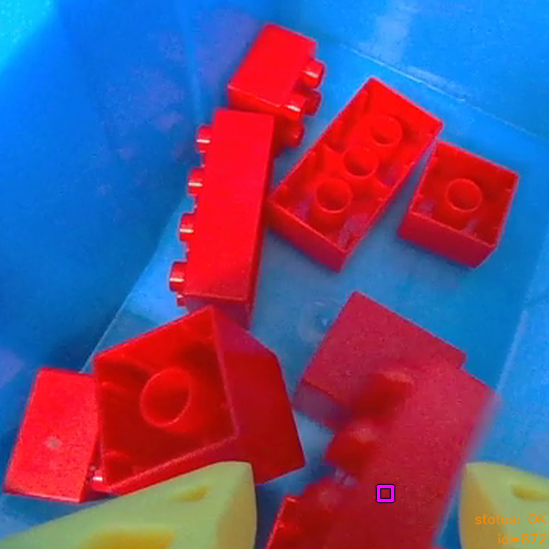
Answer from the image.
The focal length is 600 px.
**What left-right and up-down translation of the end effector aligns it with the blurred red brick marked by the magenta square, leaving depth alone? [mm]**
7 millimetres right, 37 millimetres down

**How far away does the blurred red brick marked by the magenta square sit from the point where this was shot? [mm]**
approximately 140 millimetres

